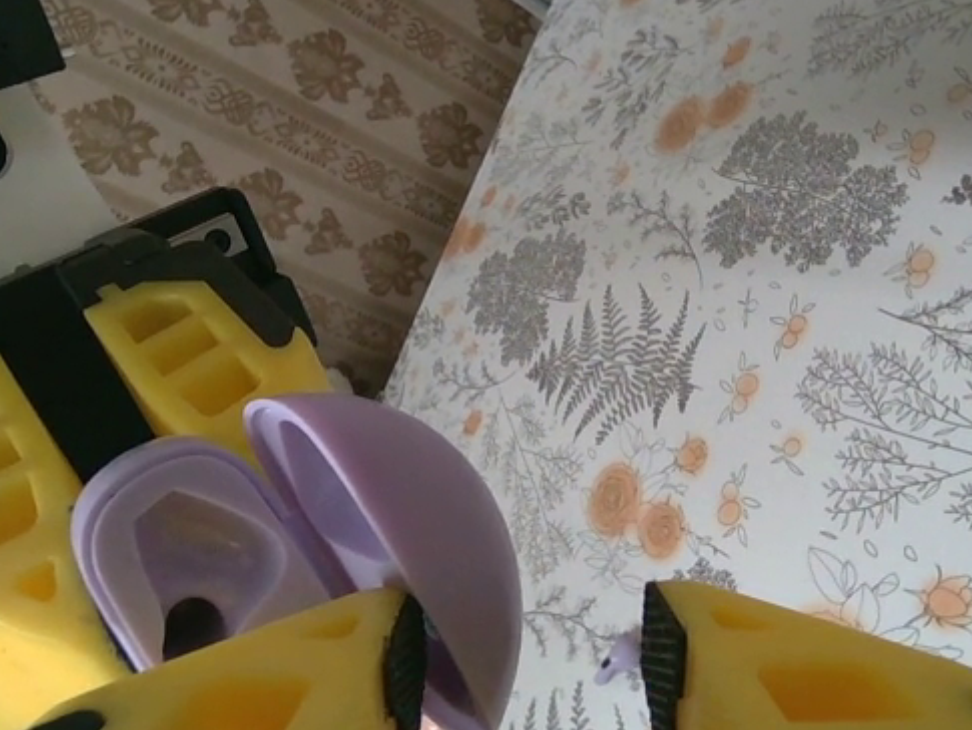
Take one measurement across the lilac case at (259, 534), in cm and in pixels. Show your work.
Real size ≈ 5.2 cm
Opposite edges: (84, 495), (520, 593)
Size in pixels = √((520 − 84)² + (593 − 495)²) = 447 px
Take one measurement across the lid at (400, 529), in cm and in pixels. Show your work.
Real size ≈ 4.1 cm
Opposite edges: (310, 393), (509, 692)
Size in pixels = √((509 − 310)² + (692 − 393)²) = 359 px
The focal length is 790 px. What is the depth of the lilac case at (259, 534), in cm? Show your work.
Distance = focal length × real size ÷ size in pixels = 790 × 5.2 ÷ 447 = 9.2 cm
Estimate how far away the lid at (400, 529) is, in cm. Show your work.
Distance = focal length × real size ÷ size in pixels = 790 × 4.1 ÷ 359 = 9.0 cm
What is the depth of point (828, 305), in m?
0.35
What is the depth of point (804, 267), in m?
0.37
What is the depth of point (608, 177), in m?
0.55
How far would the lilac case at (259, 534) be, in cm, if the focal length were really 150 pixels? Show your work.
Distance = focal length × real size ÷ size in pixels = 150 × 5.2 ÷ 447 = 1.7 cm
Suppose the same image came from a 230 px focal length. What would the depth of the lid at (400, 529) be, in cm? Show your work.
Distance = focal length × real size ÷ size in pixels = 230 × 4.1 ÷ 359 = 2.6 cm
